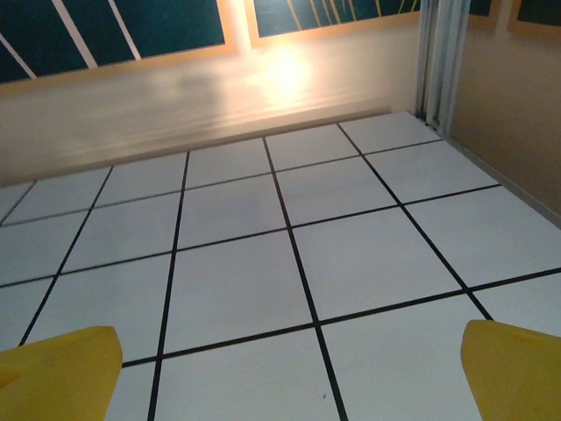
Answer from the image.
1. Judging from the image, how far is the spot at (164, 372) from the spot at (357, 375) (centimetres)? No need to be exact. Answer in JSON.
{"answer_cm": 11}
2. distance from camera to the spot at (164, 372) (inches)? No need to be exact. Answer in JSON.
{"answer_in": 8}
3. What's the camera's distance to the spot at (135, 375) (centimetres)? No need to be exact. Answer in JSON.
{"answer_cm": 21}
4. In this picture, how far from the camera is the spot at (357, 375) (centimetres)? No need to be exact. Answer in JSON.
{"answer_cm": 19}
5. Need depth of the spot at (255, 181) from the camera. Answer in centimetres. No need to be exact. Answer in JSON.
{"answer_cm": 37}
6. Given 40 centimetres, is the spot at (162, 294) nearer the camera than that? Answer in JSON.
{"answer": true}
